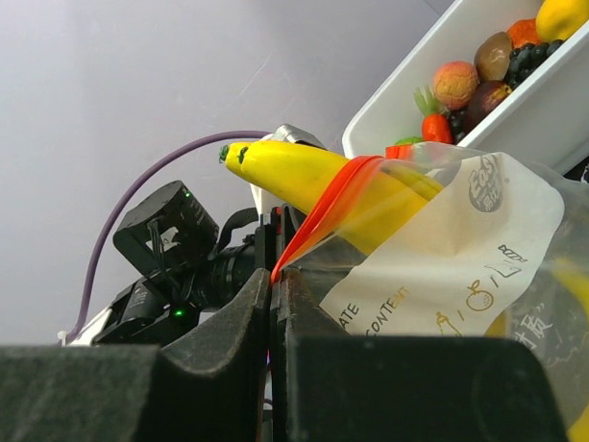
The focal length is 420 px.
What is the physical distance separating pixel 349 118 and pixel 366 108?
3.89 inches

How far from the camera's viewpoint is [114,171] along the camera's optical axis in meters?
0.696

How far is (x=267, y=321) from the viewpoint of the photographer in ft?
0.383

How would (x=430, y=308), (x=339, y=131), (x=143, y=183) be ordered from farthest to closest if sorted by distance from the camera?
(x=339, y=131), (x=143, y=183), (x=430, y=308)

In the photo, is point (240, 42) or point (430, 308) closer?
point (430, 308)

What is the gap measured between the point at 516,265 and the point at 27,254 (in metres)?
0.740

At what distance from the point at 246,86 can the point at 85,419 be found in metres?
0.757

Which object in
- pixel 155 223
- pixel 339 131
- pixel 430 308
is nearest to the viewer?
pixel 430 308

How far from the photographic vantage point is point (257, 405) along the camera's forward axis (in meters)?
0.103

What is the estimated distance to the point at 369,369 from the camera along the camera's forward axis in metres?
0.032

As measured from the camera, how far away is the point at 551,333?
0.470ft

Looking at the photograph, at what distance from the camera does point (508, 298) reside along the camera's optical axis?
0.459ft

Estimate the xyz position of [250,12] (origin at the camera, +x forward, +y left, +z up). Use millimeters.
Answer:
(724, 77, 362)

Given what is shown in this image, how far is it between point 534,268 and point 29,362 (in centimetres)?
15.6

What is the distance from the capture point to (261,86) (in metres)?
0.749

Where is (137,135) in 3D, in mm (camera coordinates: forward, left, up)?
(699, 262, 144)

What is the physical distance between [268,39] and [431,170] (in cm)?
66.4

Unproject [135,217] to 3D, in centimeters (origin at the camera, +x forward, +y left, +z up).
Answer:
(32.4, 12.3, 0.3)

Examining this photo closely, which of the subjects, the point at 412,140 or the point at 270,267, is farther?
the point at 412,140

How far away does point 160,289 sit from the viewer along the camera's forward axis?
13.65 inches

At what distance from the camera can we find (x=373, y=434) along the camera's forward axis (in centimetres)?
2.9

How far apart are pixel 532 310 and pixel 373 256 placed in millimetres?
58

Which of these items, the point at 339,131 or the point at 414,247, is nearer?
the point at 414,247
